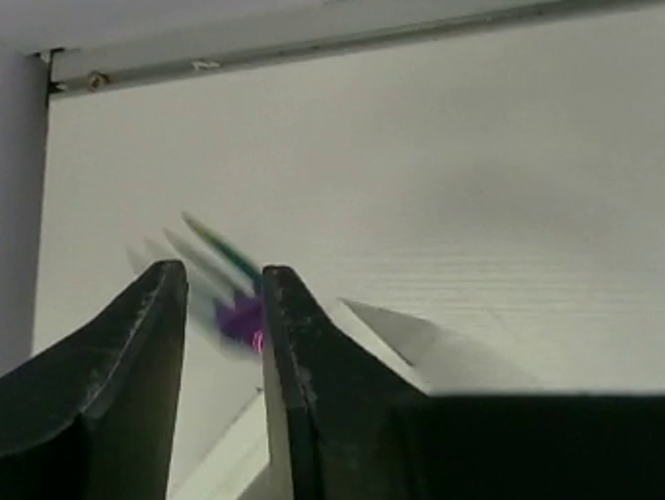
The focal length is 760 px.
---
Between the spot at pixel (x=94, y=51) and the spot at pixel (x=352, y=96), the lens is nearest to the spot at pixel (x=352, y=96).
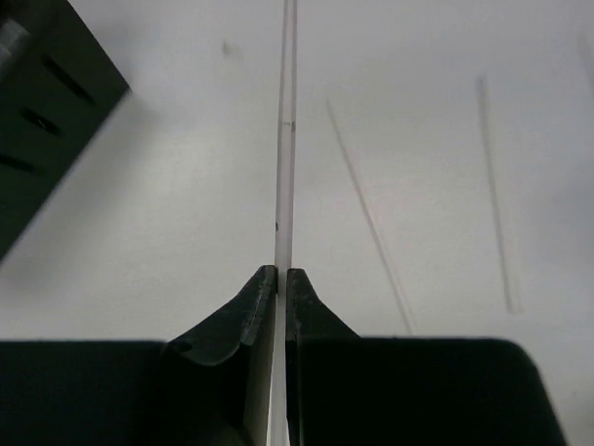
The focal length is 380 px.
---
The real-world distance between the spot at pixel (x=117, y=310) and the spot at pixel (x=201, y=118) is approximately 7 inches.
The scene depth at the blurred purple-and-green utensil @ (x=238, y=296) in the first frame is 16 inches.
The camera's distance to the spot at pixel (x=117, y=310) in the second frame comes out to 12 inches.
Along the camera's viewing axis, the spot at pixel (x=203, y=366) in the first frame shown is 16 inches out.
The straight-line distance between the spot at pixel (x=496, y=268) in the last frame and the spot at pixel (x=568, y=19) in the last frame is 9 inches.
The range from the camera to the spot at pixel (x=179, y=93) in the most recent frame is 12 inches.
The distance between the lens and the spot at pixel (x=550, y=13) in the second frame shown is 14 inches.
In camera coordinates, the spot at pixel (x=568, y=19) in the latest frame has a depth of 14 inches.
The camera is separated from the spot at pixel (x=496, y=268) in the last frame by 14 inches.
